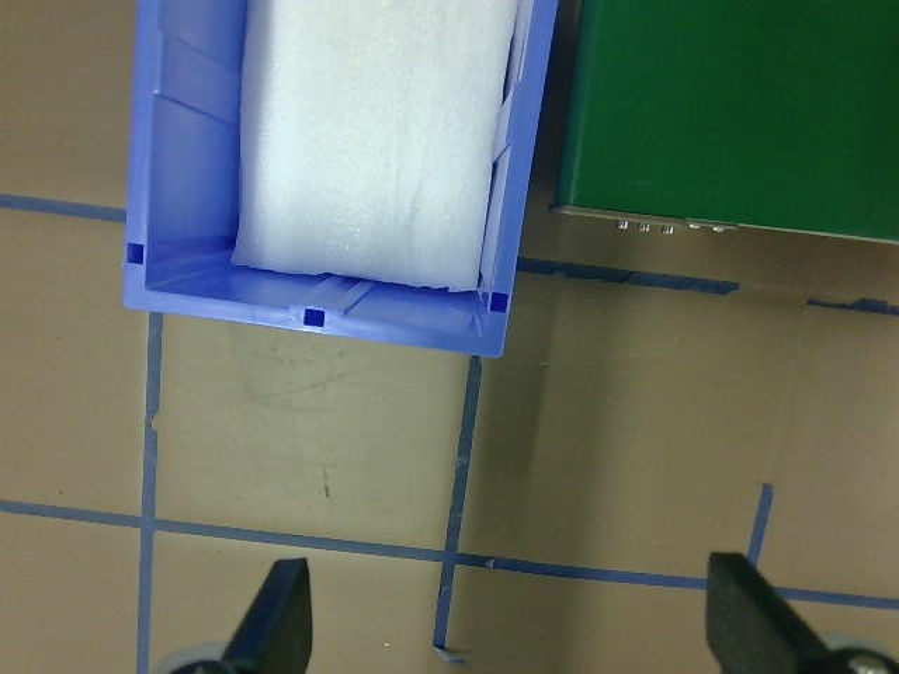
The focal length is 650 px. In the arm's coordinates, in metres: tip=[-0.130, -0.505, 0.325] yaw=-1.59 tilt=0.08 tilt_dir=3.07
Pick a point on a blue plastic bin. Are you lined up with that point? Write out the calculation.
Blue plastic bin: pixel (186, 132)
Spot straight below the gripper: (472, 335)
Gap right in the image ≈ -0.159 m
Gap up in the image ≈ 0.133 m
Image right, in the arm's axes = (cos(yaw), sin(yaw)) = (cos(-1.59), sin(-1.59)) = (-0.019, -1.000)
Image up, in the arm's axes = (-sin(yaw), cos(yaw)) = (1.000, -0.019)
Move = gap right × image right + gap up × image up = -0.159 × (-0.019, -1.000) + 0.133 × (1.000, -0.019) = (0.136, 0.156) m
Goal = tip + move = (-0.130, -0.505) + (0.136, 0.156) = (0.006, -0.349) m
Length of the move = √(0.136² + 0.156²) = 0.207 m
Lined up (within 0.02 m)? 0.207 ≥ 0.02, so no
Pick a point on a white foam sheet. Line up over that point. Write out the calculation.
White foam sheet: pixel (372, 97)
Spot straight below the gripper: (472, 335)
Gap right in the image ≈ -0.064 m
Gap up in the image ≈ 0.163 m
Image right, in the arm's axes = (cos(yaw), sin(yaw)) = (cos(-1.59), sin(-1.59)) = (-0.019, -1.000)
Image up, in the arm's axes = (-sin(yaw), cos(yaw)) = (1.000, -0.019)
Move = gap right × image right + gap up × image up = -0.064 × (-0.019, -1.000) + 0.163 × (1.000, -0.019) = (0.164, 0.061) m
Goal = tip + move = (-0.130, -0.505) + (0.164, 0.061) = (0.034, -0.444) m
Length of the move = √(0.164² + 0.061²) = 0.175 m
Lined up before the move (within 0.02 m)? 0.175 ≥ 0.02, so no
